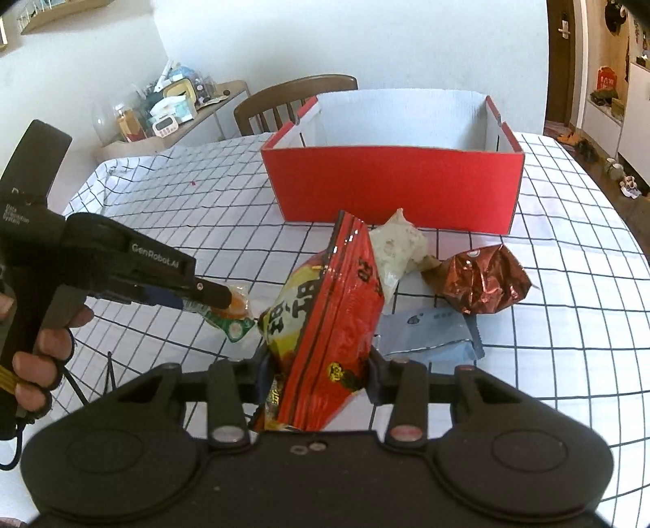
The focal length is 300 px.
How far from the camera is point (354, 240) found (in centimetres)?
12.5

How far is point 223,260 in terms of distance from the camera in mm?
366

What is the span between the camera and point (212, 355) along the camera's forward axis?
0.28 metres

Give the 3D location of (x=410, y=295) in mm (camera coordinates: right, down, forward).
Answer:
(85, 18, 276)

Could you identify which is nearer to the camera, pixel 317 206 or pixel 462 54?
pixel 317 206

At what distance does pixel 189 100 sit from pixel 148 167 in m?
0.35

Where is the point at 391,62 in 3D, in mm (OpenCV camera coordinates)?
(278, -823, 928)

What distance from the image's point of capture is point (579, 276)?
0.776 feet

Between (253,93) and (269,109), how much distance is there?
0.29m

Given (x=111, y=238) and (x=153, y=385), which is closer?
(x=153, y=385)

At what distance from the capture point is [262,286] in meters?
0.32

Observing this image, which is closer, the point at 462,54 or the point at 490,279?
the point at 490,279

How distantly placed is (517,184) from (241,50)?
4.082 ft

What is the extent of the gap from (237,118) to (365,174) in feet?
2.65

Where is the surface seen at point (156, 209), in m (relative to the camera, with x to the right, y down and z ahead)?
(-0.313, -0.129, 0.513)

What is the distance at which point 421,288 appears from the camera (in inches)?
10.94

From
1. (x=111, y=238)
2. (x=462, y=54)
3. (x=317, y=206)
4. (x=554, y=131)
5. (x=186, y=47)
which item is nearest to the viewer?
(x=111, y=238)

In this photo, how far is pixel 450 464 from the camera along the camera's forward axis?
0.04 meters

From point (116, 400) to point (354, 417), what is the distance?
186 millimetres

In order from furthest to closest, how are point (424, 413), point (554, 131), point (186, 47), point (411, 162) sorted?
point (554, 131) → point (186, 47) → point (411, 162) → point (424, 413)

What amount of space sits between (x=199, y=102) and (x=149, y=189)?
0.66 meters

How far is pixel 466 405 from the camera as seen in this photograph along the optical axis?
0.216ft

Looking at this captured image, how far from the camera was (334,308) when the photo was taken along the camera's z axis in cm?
11.2
